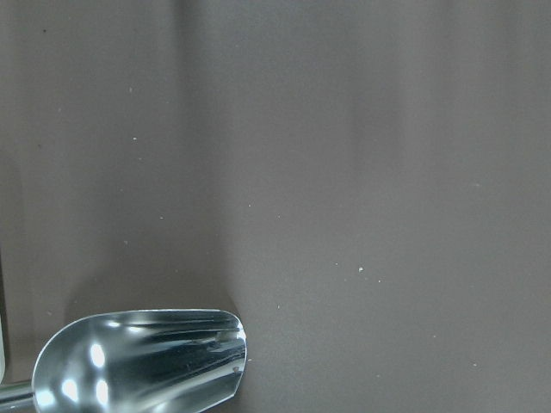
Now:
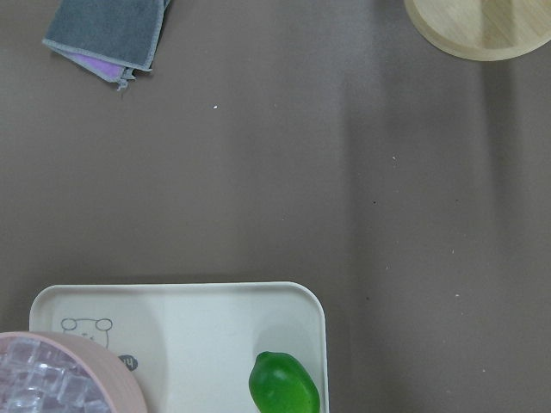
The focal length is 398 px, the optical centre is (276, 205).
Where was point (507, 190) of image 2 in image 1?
[187, 17]
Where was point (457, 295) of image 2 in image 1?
[134, 138]
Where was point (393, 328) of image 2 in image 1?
[67, 177]
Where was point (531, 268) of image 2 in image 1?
[209, 105]
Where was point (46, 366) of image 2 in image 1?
out of view
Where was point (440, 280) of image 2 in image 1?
[116, 122]
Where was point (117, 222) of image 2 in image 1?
out of view
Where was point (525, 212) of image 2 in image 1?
[204, 43]
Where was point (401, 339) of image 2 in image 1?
[77, 189]
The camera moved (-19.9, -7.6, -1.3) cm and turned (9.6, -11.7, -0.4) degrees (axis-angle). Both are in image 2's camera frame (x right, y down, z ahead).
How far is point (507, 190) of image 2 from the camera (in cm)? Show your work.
In image 1: (187, 17)
Lens distortion: small
Without the rotation = (187, 17) rotated by (-9.6, 11.7, 0.4) degrees = (274, 96)
Parallax in x = 274 - 507 = -233 px
Pixels from centre = 274 - 276 = -2 px
Depth = (focal length * move right - pixels from centre * move ahead) / parallax = (398 * (-19.9) - (-2) * (-1.3)) / (-233) = (-7920.2 - 2.6) / (-233) = -7922.8 / (-233) = 34.0 cm
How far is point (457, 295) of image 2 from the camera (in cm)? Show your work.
In image 1: (134, 138)
Lens distortion: small
Without the rotation = (134, 138) rotated by (-9.6, 11.7, 0.4) degrees = (222, 206)
Parallax in x = 222 - 457 = -235 px
Pixels from centre = 222 - 276 = -54 px
Depth = (focal length * move right - pixels from centre * move ahead) / parallax = (398 * (-19.9) - (-54) * (-1.3)) / (-235) = (-7920.2 - 70.2) / (-235) = -7990.4 / (-235) = 34.0 cm
